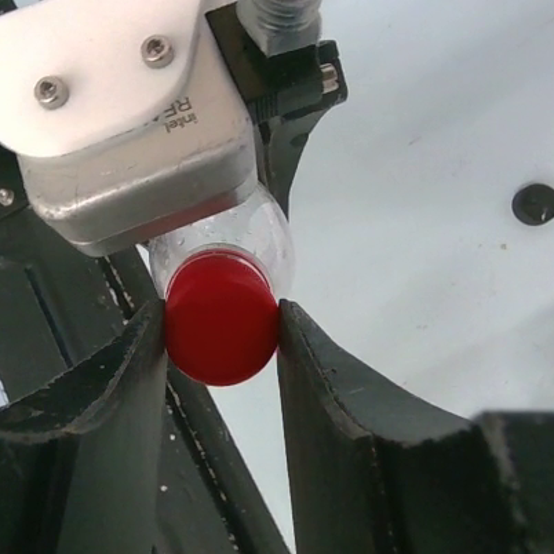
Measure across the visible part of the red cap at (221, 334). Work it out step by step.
Physical size: about 3.5 cm
Endpoints: (221, 250), (221, 385)
Apparent size = 385 - 250 = 135 px
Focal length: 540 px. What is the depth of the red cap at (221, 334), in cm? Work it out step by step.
Depth = focal length * physical size / apparent size = 540 * 3.5 / 135 = 14.0 cm
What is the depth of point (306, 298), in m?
0.417
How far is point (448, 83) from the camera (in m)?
0.425
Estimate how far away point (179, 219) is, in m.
0.109
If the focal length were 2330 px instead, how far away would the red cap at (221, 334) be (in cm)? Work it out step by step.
Depth = focal length * physical size / apparent size = 2330 * 3.5 / 135 = 60.4 cm
